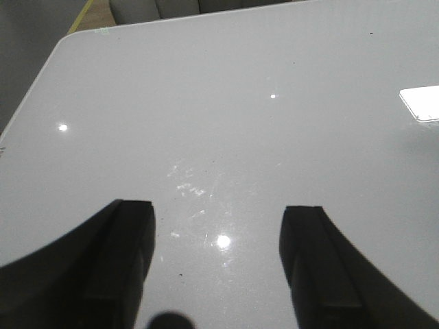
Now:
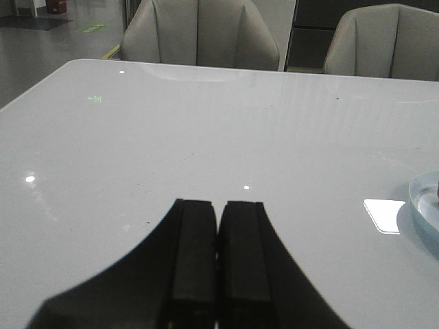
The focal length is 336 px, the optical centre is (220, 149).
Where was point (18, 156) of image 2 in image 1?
[35, 193]
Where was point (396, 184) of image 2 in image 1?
out of view
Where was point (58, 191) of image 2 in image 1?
hidden
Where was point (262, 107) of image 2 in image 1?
[284, 67]
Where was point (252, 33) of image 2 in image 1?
out of view
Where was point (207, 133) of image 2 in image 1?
[227, 121]
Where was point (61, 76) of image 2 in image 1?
[57, 63]
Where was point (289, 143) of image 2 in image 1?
[322, 120]
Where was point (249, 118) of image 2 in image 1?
[271, 88]
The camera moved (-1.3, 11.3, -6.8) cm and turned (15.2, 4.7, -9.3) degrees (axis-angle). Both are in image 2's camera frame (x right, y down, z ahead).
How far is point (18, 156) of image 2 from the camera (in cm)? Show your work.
Match in image 1: (35, 193)
Lens distortion: small
Corrected for the turn = (35, 193) rotated by (-15.2, -4.7, 9.3) degrees = (-29, 256)
Shift in y = 256 - 156 = 100 px
Pixels from centre = 256 - 149 = 107 px
Depth = (focal length * move down - pixels from centre * move ahead) / shift = (336 * 11.3 - 107 * (-6.8)) / 100 = (3796.8 - (-727.6)) / 100 = 4524.4 / 100 = 45.2 cm
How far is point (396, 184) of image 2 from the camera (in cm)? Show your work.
Match in image 1: out of view, so can't triangulate
Depth by eye ~ 44.6 cm
